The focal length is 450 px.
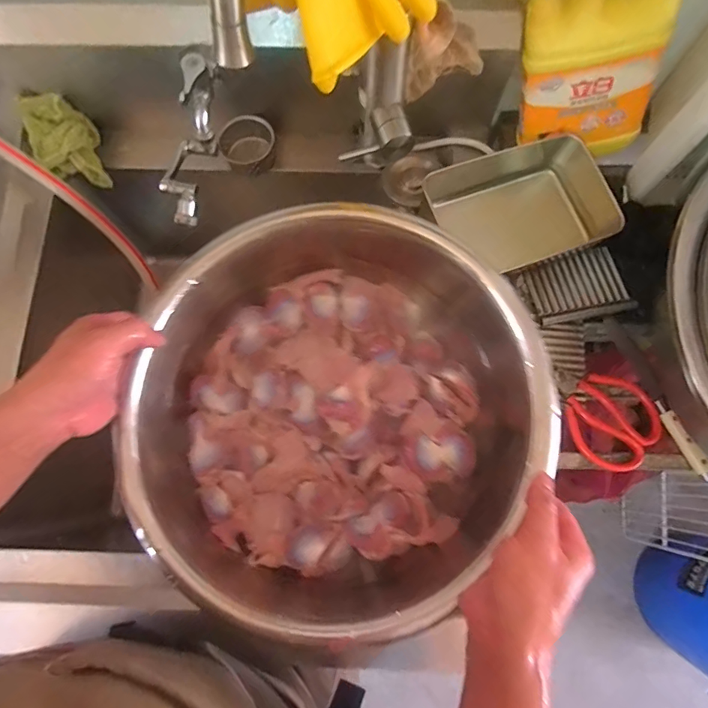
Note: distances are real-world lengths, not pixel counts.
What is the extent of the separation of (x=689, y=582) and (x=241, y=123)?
131.3 centimetres

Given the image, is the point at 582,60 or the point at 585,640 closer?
the point at 582,60

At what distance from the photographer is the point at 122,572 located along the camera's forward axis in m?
0.521

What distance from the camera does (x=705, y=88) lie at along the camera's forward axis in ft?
1.518

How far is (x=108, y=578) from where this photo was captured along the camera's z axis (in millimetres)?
516

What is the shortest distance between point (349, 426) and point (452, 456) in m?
0.104

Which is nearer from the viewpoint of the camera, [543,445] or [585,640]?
[543,445]

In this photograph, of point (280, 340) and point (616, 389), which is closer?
point (280, 340)

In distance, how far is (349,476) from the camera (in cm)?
45.2

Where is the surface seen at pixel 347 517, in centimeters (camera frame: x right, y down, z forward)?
(-0.6, 15.9, 44.0)

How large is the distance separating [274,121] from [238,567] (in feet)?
1.829

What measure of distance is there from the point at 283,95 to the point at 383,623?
0.623 meters

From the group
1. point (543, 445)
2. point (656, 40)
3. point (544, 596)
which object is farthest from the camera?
point (656, 40)

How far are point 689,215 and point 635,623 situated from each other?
1.317 metres

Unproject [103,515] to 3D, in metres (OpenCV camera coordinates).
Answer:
(-0.364, 0.235, 0.657)

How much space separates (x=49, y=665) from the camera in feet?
0.903

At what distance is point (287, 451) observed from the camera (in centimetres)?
44.7

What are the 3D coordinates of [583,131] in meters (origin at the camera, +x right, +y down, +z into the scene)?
(0.291, -0.281, 0.570)

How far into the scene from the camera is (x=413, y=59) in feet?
1.637

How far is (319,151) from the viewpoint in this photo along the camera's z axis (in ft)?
2.107

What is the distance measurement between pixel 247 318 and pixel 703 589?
115.3 cm

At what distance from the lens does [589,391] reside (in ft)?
1.804

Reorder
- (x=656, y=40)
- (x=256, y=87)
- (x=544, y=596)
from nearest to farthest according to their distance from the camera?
(x=544, y=596), (x=656, y=40), (x=256, y=87)
